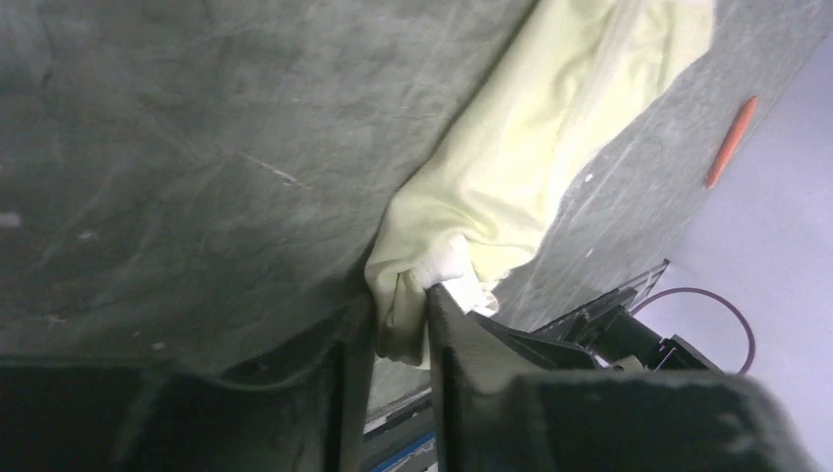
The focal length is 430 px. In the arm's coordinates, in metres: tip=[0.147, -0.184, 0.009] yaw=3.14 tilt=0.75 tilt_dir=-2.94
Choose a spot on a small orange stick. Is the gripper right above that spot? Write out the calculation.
Small orange stick: at (745, 115)
Going straight down, the gripper lands at: (387, 278)
Offset right in the picture: about 0.440 m
Offset up in the picture: about -0.076 m (measured parallel to the ground, though from here the point appears above the landing spot)
Picture right, in the arm's axes = (cos(yaw), sin(yaw)) = (cos(3.14), sin(3.14)) = (-1.000, 0.002)
Picture up, in the arm's axes = (-sin(yaw), cos(yaw)) = (-0.002, -1.000)
Move = offset right * picture right + offset up * picture up = 0.440 * (-1.000, 0.002) + (-0.076) * (-0.002, -1.000) = (-0.440, 0.077) m
Target = tip + move = (0.147, -0.184) + (-0.440, 0.077) = (-0.293, -0.107) m
Length of the move = sqrt((-0.440)^2 + 0.077^2) = 0.447 m
Lined up (within 0.02 m)? 0.447 >= 0.02, so no
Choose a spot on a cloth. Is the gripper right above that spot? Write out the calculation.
Cloth: at (597, 56)
Going straight down, the gripper lands at: (387, 278)
Offset right in the picture: about 0.082 m
Offset up in the picture: about 0.063 m
Picture right, in the arm's axes = (cos(yaw), sin(yaw)) = (cos(3.14), sin(3.14)) = (-1.000, 0.002)
Picture up, in the arm's axes = (-sin(yaw), cos(yaw)) = (-0.002, -1.000)
Move = offset right * picture right + offset up * picture up = 0.082 * (-1.000, 0.002) + 0.063 * (-0.002, -1.000) = (-0.082, -0.063) m
Target = tip + move = (0.147, -0.184) + (-0.082, -0.063) = (0.065, -0.247) m
Length of the move = sqrt((-0.082)^2 + (-0.063)^2) = 0.103 m
Lined up (within 0.02 m)? 0.103 >= 0.02, so no
